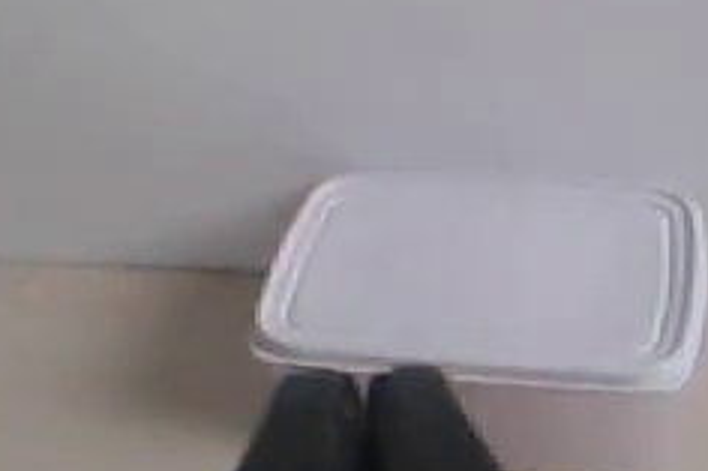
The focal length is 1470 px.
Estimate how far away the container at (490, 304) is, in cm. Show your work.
Physical size ≈ 18.7 cm
Edge pixels: (259, 300), (701, 341)
Size in pixels = √((701 − 259)² + (341 − 300)²) = 444 px
Distance from the camera = focal length × physical size / size in pixels = 1470 × 18.7 / 444 = 61.9 cm
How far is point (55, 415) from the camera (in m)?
0.685
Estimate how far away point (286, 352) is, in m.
0.619
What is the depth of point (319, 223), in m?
0.686
